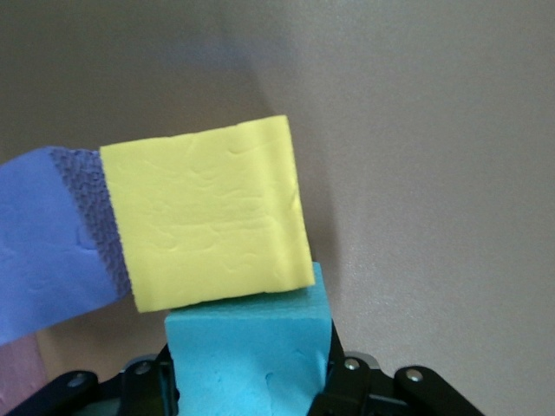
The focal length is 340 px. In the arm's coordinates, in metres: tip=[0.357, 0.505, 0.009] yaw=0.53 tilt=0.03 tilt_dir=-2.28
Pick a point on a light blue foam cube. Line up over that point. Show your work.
Light blue foam cube: at (246, 356)
Spot straight below the gripper: (257, 331)
Offset right in the picture ≈ 0.001 m
Offset up in the picture ≈ 0.016 m (measured in the arm's xy plane; from this camera angle, the point appears below the landing spot)
Picture right, in the arm's axes = (cos(yaw), sin(yaw)) = (cos(0.53), sin(0.53)) = (0.863, 0.506)
Picture up, in the arm's axes = (-sin(yaw), cos(yaw)) = (-0.506, 0.863)
Move = offset right × picture right + offset up × picture up = 0.001 × (0.863, 0.506) + 0.016 × (-0.506, 0.863) = (-0.007, 0.014) m
Goal = tip + move = (0.357, 0.505) + (-0.007, 0.014) = (0.350, 0.519) m
Length of the move = √((-0.007)² + 0.014²) = 0.016 m
Lined up before moving (within 0.02 m)? 0.016 < 0.02, so yes
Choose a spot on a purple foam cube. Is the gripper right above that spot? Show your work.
Purple foam cube: at (42, 261)
Spot straight below the gripper: (257, 331)
Offset right in the picture ≈ -0.070 m
Offset up in the picture ≈ 0.048 m
Picture right, in the arm's axes = (cos(yaw), sin(yaw)) = (cos(0.53), sin(0.53)) = (0.863, 0.506)
Picture up, in the arm's axes = (-sin(yaw), cos(yaw)) = (-0.506, 0.863)
Move = offset right × picture right + offset up × picture up = -0.070 × (0.863, 0.506) + 0.048 × (-0.506, 0.863) = (-0.085, 0.006) m
Goal = tip + move = (0.357, 0.505) + (-0.085, 0.006) = (0.272, 0.511) m
Length of the move = √((-0.085)² + 0.006²) = 0.085 m
Lined up (within 0.02 m)? 0.085 ≥ 0.02, so no
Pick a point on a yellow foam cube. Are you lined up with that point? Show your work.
Yellow foam cube: at (208, 213)
Spot straight below the gripper: (257, 331)
Offset right in the picture ≈ -0.011 m
Offset up in the picture ≈ 0.064 m
Picture right, in the arm's axes = (cos(yaw), sin(yaw)) = (cos(0.53), sin(0.53)) = (0.863, 0.506)
Picture up, in the arm's axes = (-sin(yaw), cos(yaw)) = (-0.506, 0.863)
Move = offset right × picture right + offset up × picture up = -0.011 × (0.863, 0.506) + 0.064 × (-0.506, 0.863) = (-0.042, 0.050) m
Goal = tip + move = (0.357, 0.505) + (-0.042, 0.050) = (0.315, 0.555) m
Length of the move = √((-0.042)² + 0.050²) = 0.065 m
Lined up (within 0.02 m)? 0.065 ≥ 0.02, so no
